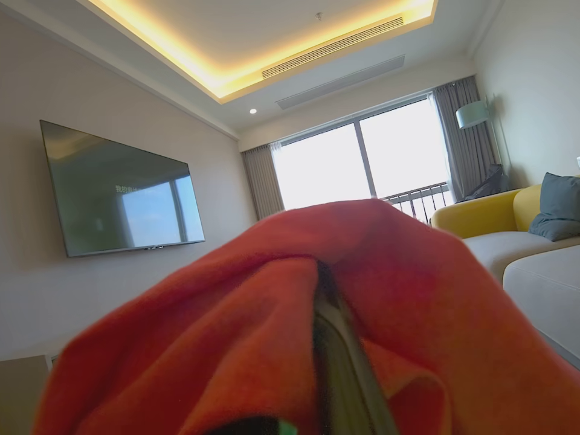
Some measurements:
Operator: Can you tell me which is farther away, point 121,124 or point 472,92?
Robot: point 472,92
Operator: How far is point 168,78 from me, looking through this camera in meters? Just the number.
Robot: 2.80
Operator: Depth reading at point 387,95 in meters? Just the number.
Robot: 3.40
